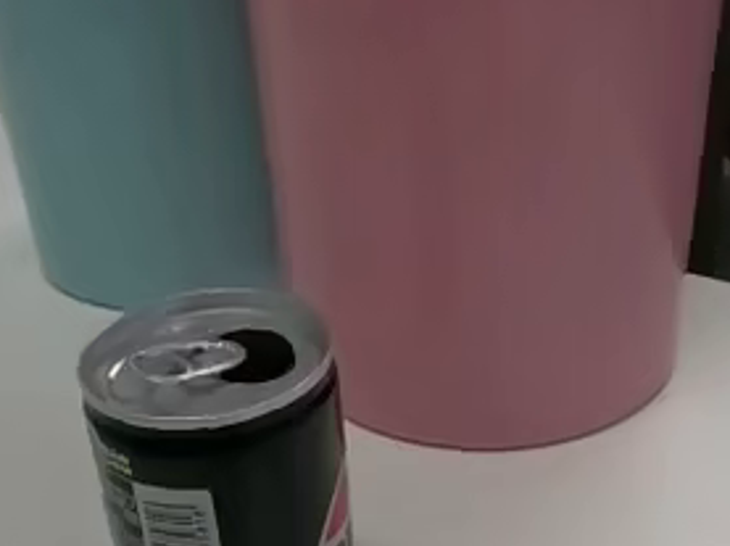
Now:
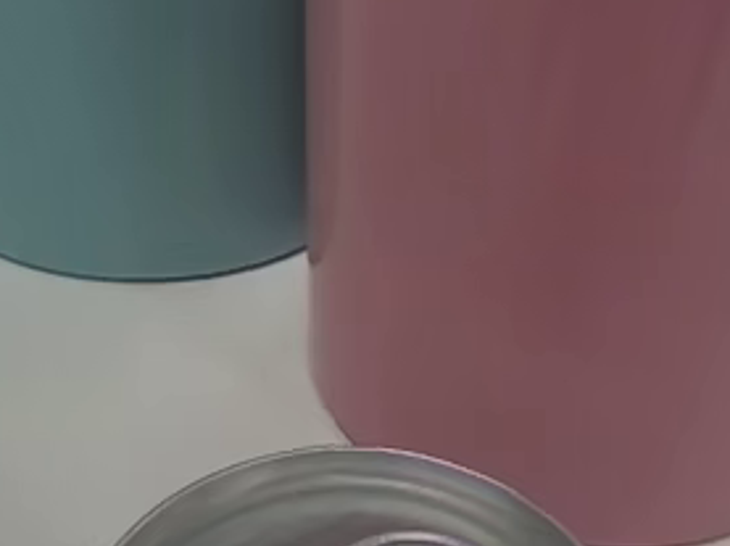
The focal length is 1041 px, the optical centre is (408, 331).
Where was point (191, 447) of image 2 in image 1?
hidden
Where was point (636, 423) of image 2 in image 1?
[481, 346]
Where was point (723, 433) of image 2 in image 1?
[544, 353]
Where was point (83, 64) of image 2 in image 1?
[131, 155]
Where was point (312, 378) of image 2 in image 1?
hidden
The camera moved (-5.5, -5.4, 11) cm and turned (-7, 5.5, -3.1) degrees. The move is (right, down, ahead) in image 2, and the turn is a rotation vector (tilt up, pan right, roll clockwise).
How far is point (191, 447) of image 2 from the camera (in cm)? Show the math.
Same point in image 1: hidden, so can't triangulate
Depth by eye ≈ 25.9 cm
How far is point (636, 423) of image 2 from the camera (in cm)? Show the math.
Same point in image 1: (481, 346)
Lens distortion: small
With the camera's turn undone = (481, 346) rotated by (7, -5.5, 3.1) degrees = (384, 220)
Parallax in x = 384 - 636 = -252 px
Pixels from centre = 384 - 408 = -24 px
Depth = (focal length × move right - pixels from centre × move ahead) / parallax = (1041 × (-5.5) - (-24) × 11) / (-252) = (-5725.5 - (-264)) / (-252) = -5461.5 / (-252) = 21.7 cm
